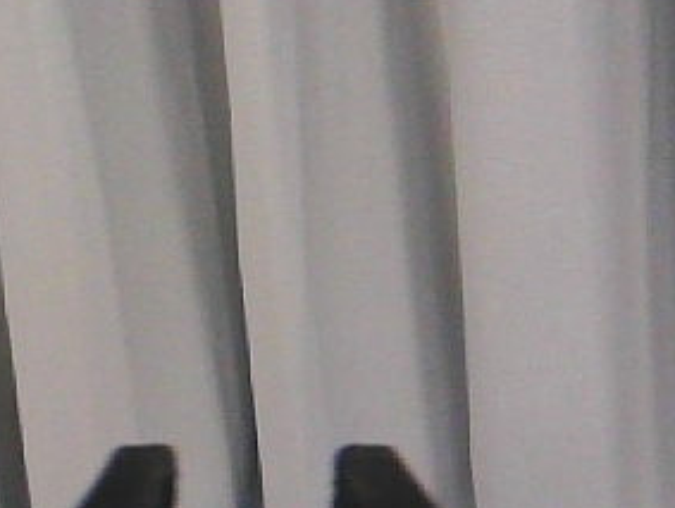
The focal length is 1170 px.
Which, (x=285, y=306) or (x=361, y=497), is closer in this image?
(x=361, y=497)

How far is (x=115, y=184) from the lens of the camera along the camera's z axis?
57.9 cm

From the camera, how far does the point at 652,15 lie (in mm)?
567

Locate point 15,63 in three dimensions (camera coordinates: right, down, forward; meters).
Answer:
(-0.156, -0.092, 0.559)

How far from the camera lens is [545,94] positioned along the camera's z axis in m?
0.559

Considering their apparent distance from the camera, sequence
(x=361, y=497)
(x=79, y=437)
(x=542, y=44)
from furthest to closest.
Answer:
(x=79, y=437)
(x=542, y=44)
(x=361, y=497)

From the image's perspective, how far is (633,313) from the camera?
0.603 m

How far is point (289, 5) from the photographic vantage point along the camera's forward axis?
0.554 metres

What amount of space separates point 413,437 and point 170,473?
52.7 centimetres

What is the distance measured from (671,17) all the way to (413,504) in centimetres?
51.1

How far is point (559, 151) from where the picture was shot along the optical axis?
567 millimetres

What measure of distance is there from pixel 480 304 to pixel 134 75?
208 millimetres

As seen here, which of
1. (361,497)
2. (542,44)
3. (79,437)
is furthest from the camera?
(79,437)

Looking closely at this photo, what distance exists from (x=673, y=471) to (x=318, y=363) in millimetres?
203

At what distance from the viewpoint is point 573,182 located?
0.570 metres

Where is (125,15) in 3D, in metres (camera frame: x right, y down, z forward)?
(-0.103, -0.116, 0.562)

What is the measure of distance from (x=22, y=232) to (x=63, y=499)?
152mm

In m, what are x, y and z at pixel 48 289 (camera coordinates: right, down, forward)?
(-0.148, 0.018, 0.593)

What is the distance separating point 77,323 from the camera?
23.50 inches

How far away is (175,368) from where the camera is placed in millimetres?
615

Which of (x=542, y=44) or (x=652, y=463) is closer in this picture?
(x=542, y=44)

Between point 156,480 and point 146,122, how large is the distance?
0.489 meters

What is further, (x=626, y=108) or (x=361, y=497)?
(x=626, y=108)
